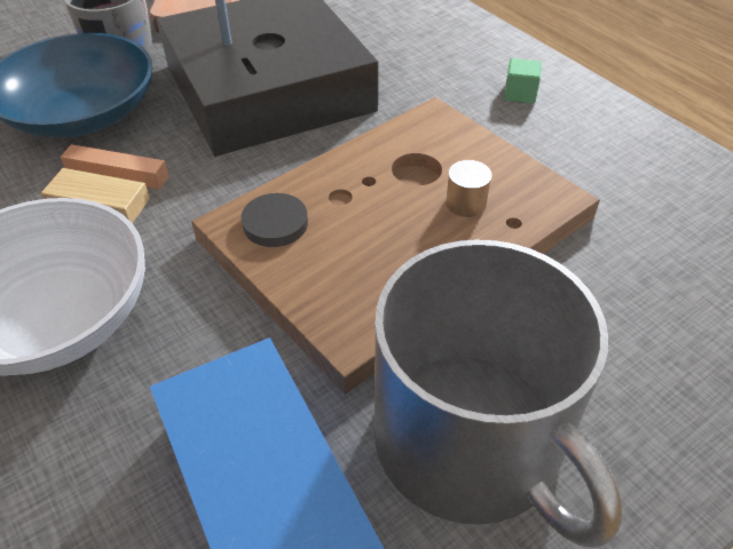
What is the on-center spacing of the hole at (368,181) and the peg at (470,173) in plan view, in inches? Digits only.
2.5
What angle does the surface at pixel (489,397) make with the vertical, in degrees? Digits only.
90
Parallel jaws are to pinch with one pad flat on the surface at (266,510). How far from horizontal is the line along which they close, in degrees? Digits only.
90
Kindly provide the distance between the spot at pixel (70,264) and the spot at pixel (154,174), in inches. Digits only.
3.2
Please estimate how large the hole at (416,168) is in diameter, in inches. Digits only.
1.3
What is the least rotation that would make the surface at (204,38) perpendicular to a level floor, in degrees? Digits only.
90
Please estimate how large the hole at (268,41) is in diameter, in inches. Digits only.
0.9
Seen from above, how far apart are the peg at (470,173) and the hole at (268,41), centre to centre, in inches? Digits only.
7.8
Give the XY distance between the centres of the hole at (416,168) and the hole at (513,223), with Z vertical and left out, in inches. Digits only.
3.0
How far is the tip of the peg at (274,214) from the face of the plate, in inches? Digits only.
0.3
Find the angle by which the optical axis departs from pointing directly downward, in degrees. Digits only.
42
